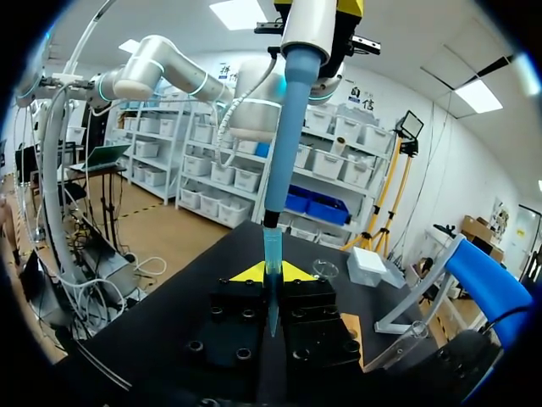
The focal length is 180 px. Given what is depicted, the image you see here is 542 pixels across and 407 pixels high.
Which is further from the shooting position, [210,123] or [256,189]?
[210,123]

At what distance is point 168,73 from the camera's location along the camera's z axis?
13.50 inches

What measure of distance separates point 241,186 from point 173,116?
1.95 metres

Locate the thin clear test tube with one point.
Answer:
(273, 310)

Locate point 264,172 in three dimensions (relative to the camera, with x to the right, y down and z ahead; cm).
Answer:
(-10.5, -27.3, 186.3)

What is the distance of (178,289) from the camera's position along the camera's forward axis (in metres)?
0.29

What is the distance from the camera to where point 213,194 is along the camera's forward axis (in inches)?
89.12

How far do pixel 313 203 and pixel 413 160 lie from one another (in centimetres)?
162.0

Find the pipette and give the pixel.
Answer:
[293,110]

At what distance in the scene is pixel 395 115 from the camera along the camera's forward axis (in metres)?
1.81

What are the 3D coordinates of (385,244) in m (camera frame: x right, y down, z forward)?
(1.291, 0.534, 1.740)

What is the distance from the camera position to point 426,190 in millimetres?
1870

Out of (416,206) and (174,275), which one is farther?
(416,206)

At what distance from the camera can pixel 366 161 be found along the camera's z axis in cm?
146.4

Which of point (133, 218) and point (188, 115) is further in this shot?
point (188, 115)

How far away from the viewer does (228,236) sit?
56.4 cm

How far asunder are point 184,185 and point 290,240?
213.6 centimetres

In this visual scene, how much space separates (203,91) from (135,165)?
3045mm

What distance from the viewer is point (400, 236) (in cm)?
206.3
